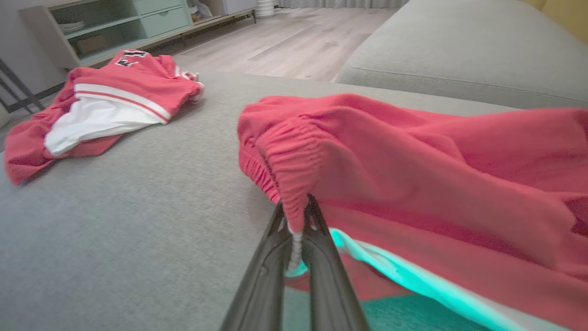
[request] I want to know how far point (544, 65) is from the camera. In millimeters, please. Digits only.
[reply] 393
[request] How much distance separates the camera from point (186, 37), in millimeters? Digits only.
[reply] 2333
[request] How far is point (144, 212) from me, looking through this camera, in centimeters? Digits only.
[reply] 18.0
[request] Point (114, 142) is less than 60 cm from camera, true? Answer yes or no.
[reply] Yes
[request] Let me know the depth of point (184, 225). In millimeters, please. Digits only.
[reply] 167
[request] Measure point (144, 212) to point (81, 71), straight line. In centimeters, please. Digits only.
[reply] 25.8
